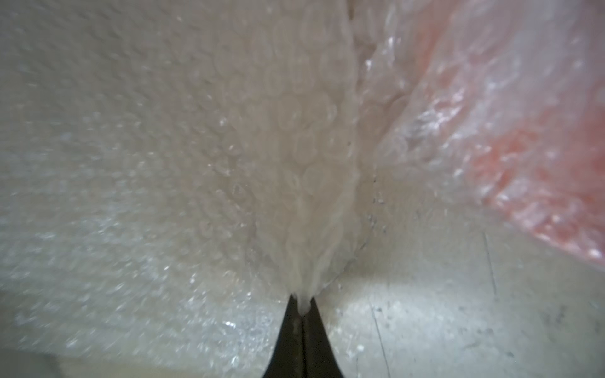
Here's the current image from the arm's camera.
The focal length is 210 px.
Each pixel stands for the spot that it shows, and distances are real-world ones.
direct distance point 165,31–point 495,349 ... 19.3 centimetres
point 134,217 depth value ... 10.8 centimetres
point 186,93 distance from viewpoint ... 9.3 centimetres
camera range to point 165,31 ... 9.0 centimetres
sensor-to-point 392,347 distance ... 10.3 centimetres
